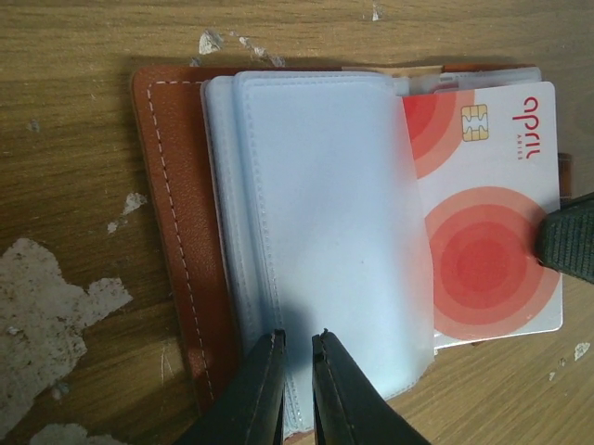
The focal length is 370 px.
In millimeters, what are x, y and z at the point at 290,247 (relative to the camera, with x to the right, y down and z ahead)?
(-1, 5, 92)

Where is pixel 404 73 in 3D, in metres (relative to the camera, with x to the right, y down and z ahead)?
(0.037, -0.053, 0.124)

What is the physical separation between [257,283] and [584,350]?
213mm

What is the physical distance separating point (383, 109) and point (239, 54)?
43mm

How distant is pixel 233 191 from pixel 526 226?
0.099 m

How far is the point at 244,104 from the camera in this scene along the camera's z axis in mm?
84

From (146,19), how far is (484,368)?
0.174 metres

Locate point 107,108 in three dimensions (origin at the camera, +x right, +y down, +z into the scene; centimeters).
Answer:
(-4.2, -2.6, 8.0)

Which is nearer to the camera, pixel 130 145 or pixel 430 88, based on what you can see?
pixel 130 145

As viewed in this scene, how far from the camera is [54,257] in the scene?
7.6 centimetres

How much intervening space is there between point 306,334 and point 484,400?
0.359 feet

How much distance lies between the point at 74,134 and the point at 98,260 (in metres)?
0.028

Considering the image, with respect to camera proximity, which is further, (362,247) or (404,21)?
(404,21)

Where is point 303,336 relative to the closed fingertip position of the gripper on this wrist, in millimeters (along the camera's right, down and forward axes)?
(1, -5, 1)

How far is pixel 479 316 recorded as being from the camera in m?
0.124

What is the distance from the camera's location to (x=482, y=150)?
11.8cm

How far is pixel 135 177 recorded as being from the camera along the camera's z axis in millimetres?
84

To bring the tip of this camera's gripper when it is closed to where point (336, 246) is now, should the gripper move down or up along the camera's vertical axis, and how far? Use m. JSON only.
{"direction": "up", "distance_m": 0.029}

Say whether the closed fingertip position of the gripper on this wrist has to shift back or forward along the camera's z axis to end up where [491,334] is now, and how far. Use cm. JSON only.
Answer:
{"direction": "forward", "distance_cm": 3.0}

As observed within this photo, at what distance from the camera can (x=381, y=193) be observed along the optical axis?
105 mm

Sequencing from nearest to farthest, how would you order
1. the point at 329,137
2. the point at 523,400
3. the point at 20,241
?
the point at 20,241, the point at 329,137, the point at 523,400

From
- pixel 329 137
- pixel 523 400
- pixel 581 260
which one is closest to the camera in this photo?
pixel 329 137

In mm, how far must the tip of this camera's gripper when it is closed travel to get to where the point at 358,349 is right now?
20

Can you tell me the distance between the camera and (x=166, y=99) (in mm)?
83

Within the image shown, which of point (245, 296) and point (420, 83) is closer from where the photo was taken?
point (245, 296)

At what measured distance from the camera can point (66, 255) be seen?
7.7 cm

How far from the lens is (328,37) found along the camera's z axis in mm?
108
